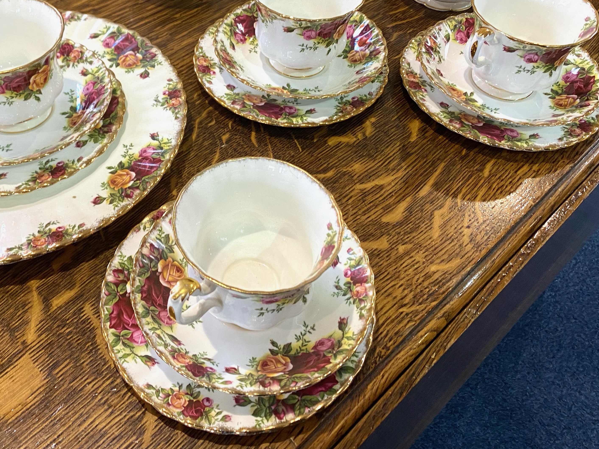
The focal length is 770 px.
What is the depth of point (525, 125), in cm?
51.8
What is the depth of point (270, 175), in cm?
41.8
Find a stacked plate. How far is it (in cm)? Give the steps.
Location: (226, 351)
Edges: (101, 321), (362, 356)
Apparent size = √((362 − 101)² + (356 − 321)²) = 263 px
Actual size ≈ 13.6 cm
Depth = focal length × actual size / apparent size = 770 × 13.6 / 263 = 39.8 cm
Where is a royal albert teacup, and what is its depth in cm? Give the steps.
Location: (252, 241)
Edges: (185, 321), (307, 172)
Apparent size = √((307 − 185)² + (321 − 172)²) = 193 px
Actual size ≈ 10.4 cm
Depth = focal length × actual size / apparent size = 770 × 10.4 / 193 = 41.5 cm
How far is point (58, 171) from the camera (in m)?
0.47
